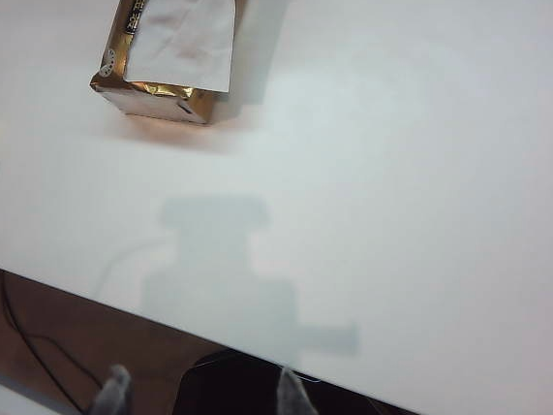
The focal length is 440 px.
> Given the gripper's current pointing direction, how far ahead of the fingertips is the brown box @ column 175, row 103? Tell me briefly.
Estimated 0.291 m.
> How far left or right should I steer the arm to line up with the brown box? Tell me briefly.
0.057 m to the left, roughly.
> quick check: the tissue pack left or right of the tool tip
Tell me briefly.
My answer: left.
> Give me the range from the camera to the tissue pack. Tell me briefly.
0.359 m, roughly.
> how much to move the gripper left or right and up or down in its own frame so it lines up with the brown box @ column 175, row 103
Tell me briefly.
Shift 0.057 m to the left and 0.038 m down.
